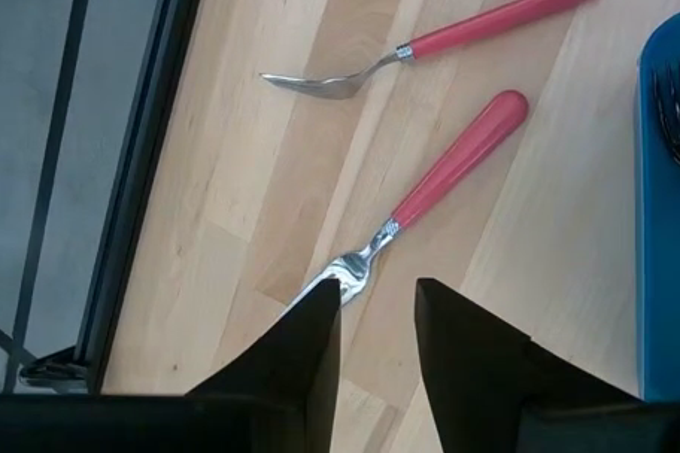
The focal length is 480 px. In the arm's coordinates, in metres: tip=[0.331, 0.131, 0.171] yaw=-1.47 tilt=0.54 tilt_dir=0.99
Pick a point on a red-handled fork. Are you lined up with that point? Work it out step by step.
Red-handled fork: pixel (455, 164)
Going straight down, the gripper lands at: (484, 241)
Offset right in the image ~ -0.014 m
Offset up in the image ~ 0.044 m
Image right, in the arm's axes = (cos(yaw), sin(yaw)) = (cos(-1.47), sin(-1.47)) = (0.101, -0.995)
Image up, in the arm's axes = (-sin(yaw), cos(yaw)) = (0.995, 0.101)
Move = offset right * image right + offset up * image up = -0.014 * (0.101, -0.995) + 0.044 * (0.995, 0.101) = (0.042, 0.018) m
New position = tip + move = (0.331, 0.131) + (0.042, 0.018) = (0.373, 0.149) m
Length of the move = sqrt(0.042**2 + 0.018**2) = 0.046 m
Lined up (within 0.02 m)? 0.046 >= 0.02, so no
